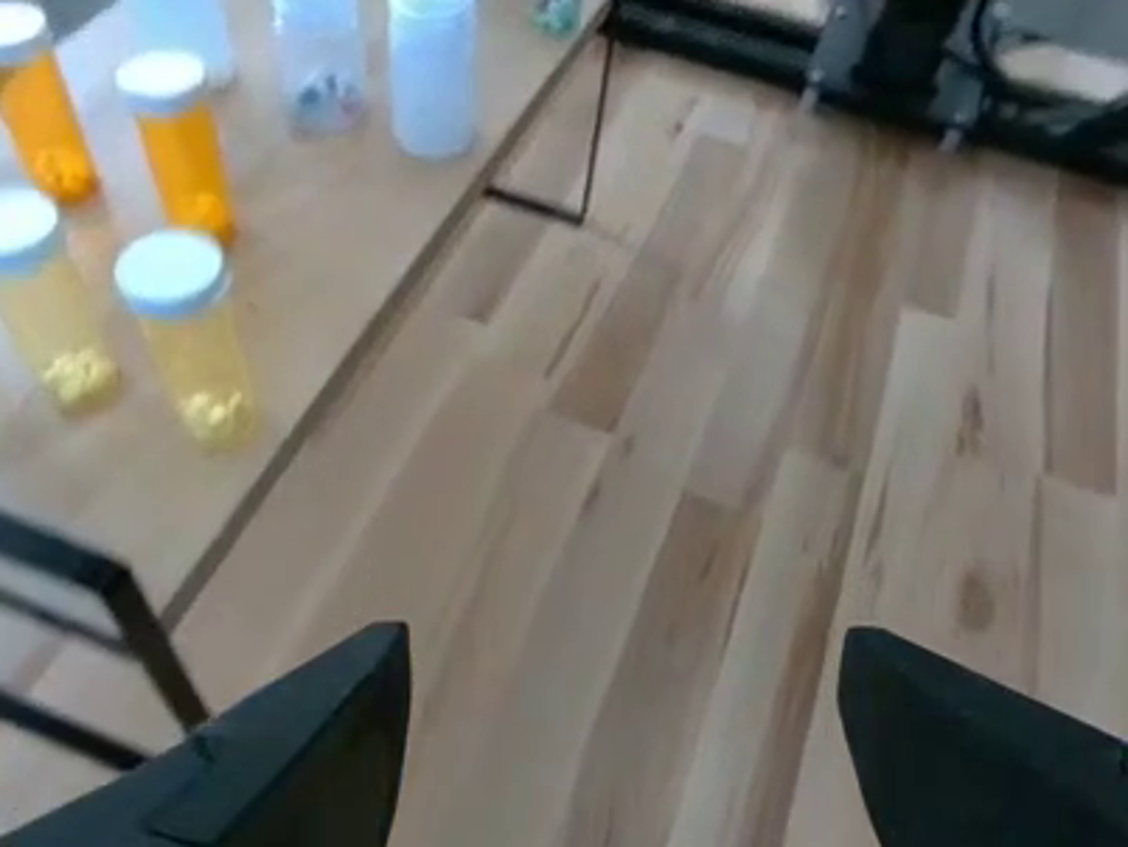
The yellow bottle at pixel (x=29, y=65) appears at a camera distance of 29 cm.
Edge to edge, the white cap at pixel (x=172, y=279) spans 3 cm.
